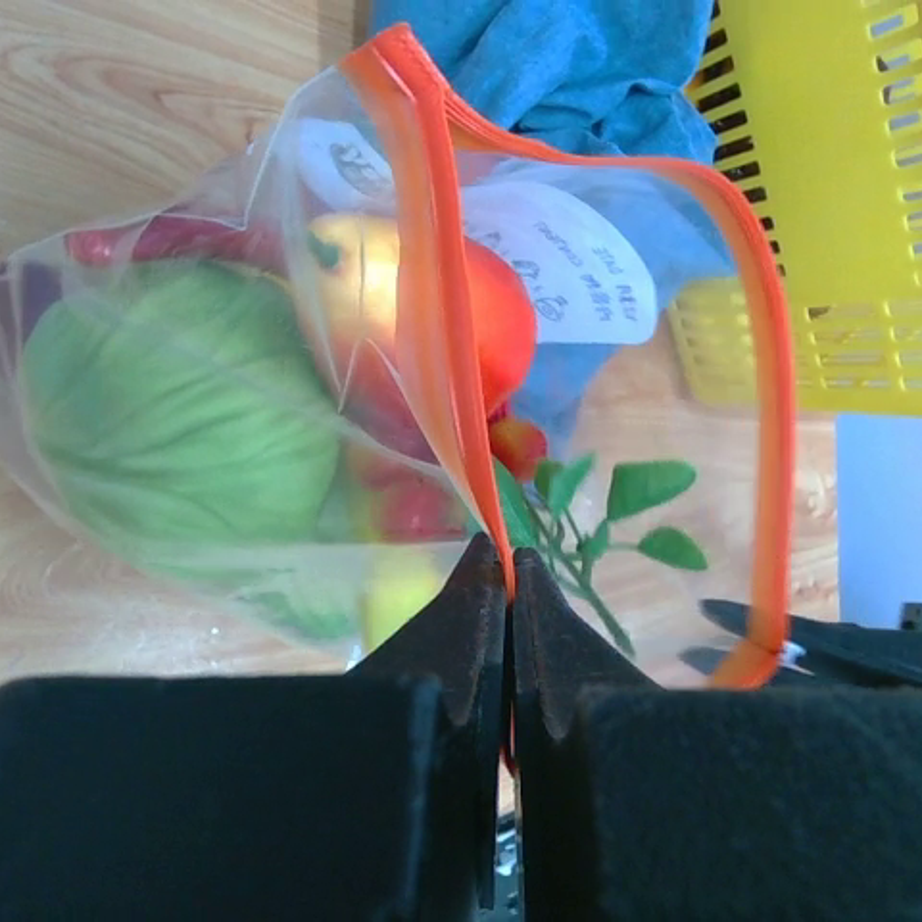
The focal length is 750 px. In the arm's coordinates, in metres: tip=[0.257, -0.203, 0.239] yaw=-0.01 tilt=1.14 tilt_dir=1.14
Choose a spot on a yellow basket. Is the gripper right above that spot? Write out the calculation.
Yellow basket: pixel (919, 145)
Spot straight below the gripper: (154, 544)
Error right in the picture ≈ 0.283 m
Error up in the picture ≈ 0.206 m
Picture right, in the arm's axes = (cos(yaw), sin(yaw)) = (cos(-0.01), sin(-0.01)) = (1.000, -0.010)
Picture up, in the arm's axes = (-sin(yaw), cos(yaw)) = (0.010, 1.000)
Move = error right × picture right + error up × picture up = 0.283 × (1.000, -0.010) + 0.206 × (0.010, 1.000) = (0.285, 0.203) m
Goal = tip + move = (0.257, -0.203) + (0.285, 0.203) = (0.542, 0.000) m
Distance to move = √(0.285² + 0.203²) = 0.350 m
Lined up (within 0.02 m)? 0.350 ≥ 0.02, so no
